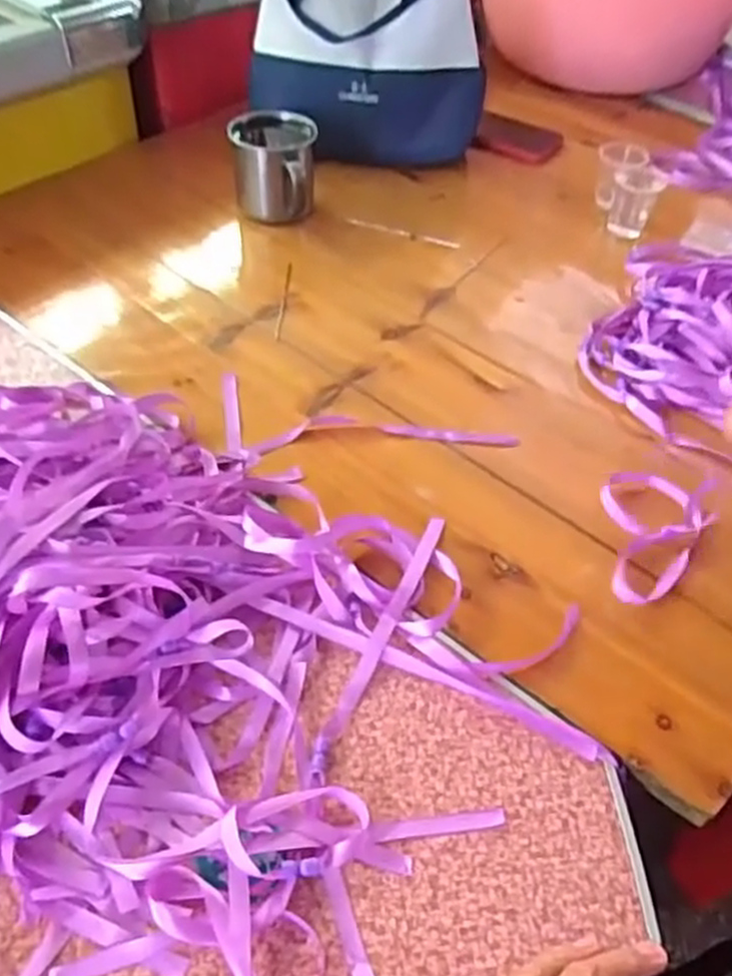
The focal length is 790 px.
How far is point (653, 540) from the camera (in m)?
0.540
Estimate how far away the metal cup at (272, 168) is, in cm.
78.3
